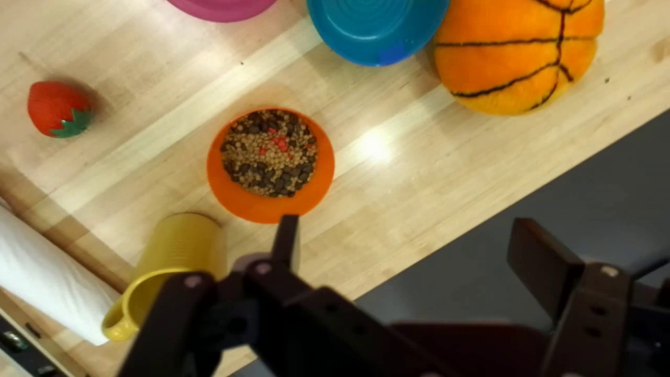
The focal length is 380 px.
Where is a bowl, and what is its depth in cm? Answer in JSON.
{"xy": [256, 206], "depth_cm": 40.0}
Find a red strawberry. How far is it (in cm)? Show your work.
Pixel: (59, 109)
Opposite edges: (60, 81), (60, 137)
Span in pixels = 137 − 81 = 56 px
Physical span ≈ 4.6 cm
Distance = focal length × physical span / span in pixels = 380 × 4.6 / 56 = 31.2 cm
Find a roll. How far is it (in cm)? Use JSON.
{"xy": [42, 278], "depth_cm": 37.0}
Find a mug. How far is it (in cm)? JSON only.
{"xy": [183, 243], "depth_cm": 36.9}
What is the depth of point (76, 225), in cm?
39.8
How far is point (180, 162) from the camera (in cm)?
39.0
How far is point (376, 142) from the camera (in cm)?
42.4
